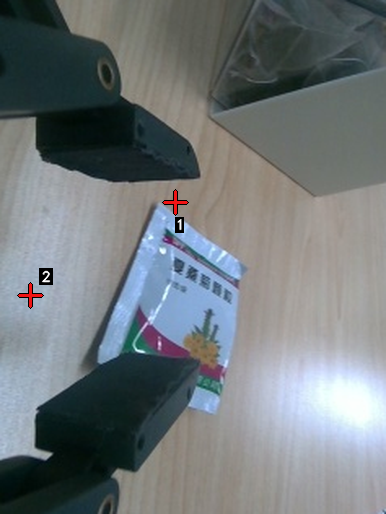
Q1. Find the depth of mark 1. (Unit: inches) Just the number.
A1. 7.4

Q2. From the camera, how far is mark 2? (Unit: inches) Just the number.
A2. 5.4

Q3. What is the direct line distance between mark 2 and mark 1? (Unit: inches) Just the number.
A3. 3.4

